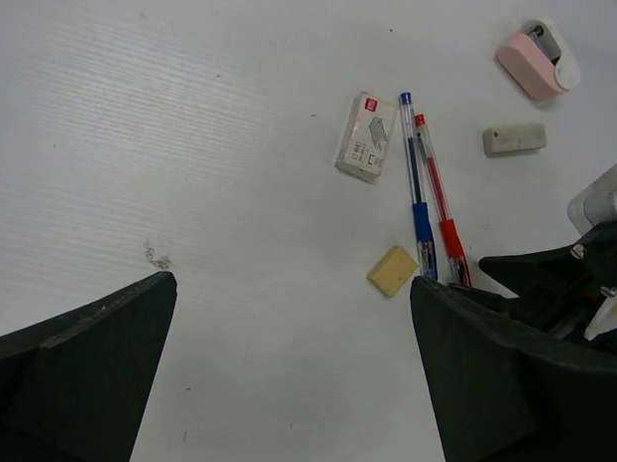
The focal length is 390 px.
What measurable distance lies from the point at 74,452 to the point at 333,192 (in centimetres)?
22.3

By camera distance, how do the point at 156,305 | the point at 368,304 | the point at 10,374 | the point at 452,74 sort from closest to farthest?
1. the point at 10,374
2. the point at 156,305
3. the point at 368,304
4. the point at 452,74

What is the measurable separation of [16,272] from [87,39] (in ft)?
0.489

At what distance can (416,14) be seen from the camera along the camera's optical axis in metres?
0.304

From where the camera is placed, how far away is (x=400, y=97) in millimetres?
299

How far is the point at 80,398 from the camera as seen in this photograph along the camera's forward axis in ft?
0.289

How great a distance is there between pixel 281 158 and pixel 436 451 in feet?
0.840

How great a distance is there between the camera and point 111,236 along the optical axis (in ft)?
0.793

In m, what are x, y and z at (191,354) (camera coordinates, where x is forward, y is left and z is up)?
(0.254, 0.077, -0.082)

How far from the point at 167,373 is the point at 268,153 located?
161 mm

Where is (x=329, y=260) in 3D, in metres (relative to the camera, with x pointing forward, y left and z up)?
(0.281, -0.015, -0.021)

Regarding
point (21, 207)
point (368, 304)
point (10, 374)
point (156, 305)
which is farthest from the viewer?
point (368, 304)

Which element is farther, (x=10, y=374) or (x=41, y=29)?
(x=41, y=29)

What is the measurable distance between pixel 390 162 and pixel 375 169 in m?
0.025

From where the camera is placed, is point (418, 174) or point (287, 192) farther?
point (418, 174)

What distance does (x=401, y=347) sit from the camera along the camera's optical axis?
296mm

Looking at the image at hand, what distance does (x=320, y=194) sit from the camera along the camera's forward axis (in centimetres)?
28.0

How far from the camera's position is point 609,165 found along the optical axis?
0.357 meters

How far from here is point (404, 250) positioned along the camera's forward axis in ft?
0.939

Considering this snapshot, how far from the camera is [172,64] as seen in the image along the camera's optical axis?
0.833ft

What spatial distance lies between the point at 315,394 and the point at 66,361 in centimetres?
22.0

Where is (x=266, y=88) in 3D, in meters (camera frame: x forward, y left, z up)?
(0.271, 0.029, 0.099)

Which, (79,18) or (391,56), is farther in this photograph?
(391,56)
